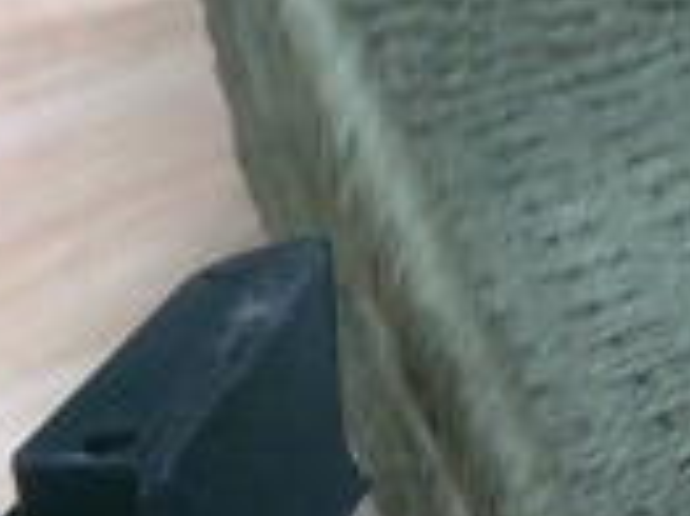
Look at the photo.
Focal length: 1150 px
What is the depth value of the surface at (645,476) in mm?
209
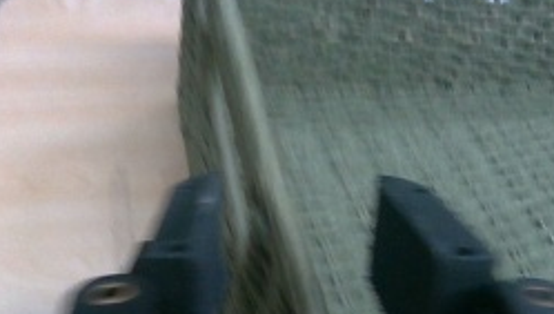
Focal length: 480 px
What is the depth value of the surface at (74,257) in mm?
217
